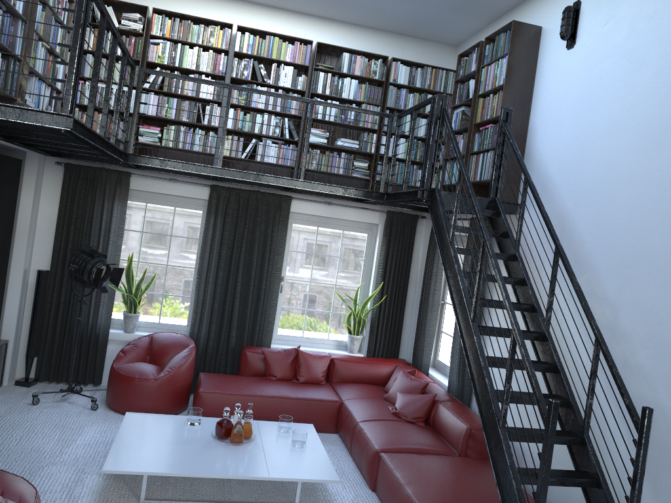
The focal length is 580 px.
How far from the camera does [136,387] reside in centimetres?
560

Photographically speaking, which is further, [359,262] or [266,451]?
[359,262]

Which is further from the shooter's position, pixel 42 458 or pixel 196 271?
pixel 196 271

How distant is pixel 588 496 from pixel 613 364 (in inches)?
31.6

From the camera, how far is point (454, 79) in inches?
274

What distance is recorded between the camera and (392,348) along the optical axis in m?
7.05

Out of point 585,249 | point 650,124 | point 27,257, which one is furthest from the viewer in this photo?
point 27,257

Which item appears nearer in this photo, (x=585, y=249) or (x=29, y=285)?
(x=585, y=249)

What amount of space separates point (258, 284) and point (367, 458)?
253cm

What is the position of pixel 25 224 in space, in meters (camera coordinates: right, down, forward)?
(-3.21, -0.04, 6.02)

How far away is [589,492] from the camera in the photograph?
344 cm

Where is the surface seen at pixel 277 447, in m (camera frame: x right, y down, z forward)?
(-0.47, 1.79, 4.74)

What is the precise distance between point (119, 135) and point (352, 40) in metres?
2.90

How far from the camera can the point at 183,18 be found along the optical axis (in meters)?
6.39

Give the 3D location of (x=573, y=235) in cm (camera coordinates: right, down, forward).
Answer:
(180, 5, 440)

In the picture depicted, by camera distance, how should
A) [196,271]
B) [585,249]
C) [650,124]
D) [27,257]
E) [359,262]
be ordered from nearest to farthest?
[650,124]
[585,249]
[27,257]
[196,271]
[359,262]

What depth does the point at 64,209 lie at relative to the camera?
6245 millimetres

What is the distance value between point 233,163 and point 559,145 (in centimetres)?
357

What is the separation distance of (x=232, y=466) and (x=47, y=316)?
3.17m

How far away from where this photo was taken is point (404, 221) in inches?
277

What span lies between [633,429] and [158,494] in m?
3.24

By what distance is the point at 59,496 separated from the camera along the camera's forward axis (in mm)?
3978

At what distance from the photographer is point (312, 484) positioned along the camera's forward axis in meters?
4.69
